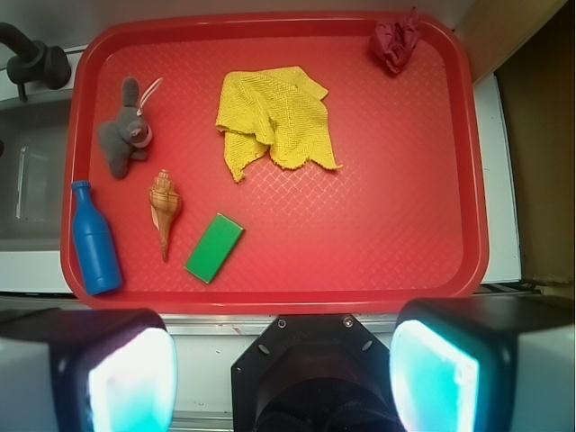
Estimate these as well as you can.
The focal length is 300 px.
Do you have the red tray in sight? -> Yes.
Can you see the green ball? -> No.
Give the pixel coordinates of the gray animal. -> <123, 137>
